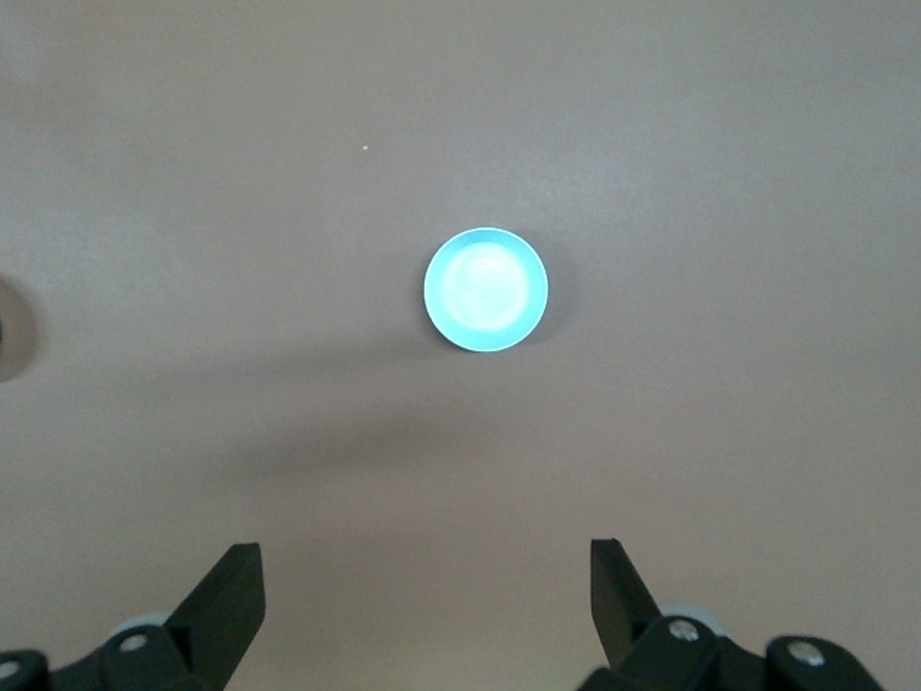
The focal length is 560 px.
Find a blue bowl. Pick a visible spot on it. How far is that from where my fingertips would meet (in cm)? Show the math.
Where the fingertips would meet: pixel (427, 550), depth ≈ 16.4 cm
Blue bowl: pixel (484, 291), depth ≈ 57.6 cm
Forward = object depth − fingertip depth = 57.6 − 16.4 = 41.2 cm
Right of the fingertips ≈ 3.2 cm
Down from the fingertips ≈ -11.8 cm
Total distance = √(forward² + right² + down²) = √(41.2² + 3.2² + (-11.8)²) = 43.0 cm
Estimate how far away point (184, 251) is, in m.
0.579
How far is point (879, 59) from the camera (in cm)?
53.6
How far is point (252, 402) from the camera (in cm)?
60.5
